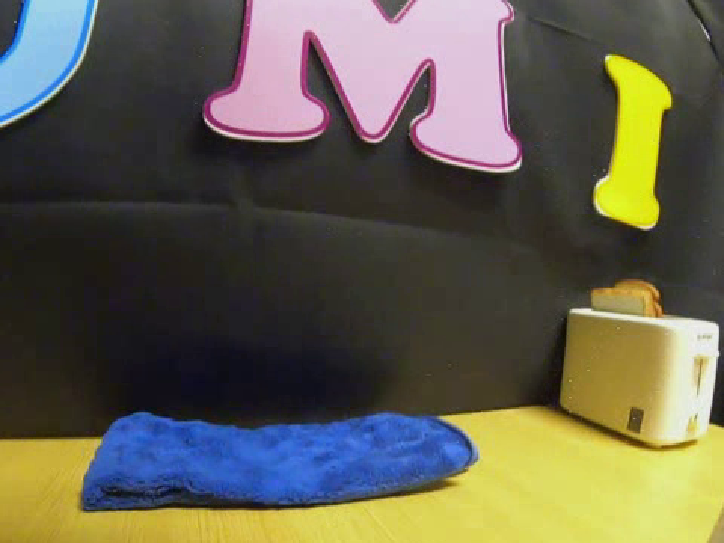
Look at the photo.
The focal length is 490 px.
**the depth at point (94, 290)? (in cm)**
It's 39.1 cm away.

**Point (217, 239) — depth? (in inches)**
That's 16.8 in.

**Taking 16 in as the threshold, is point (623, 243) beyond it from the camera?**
Yep.

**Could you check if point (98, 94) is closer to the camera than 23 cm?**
Nope.

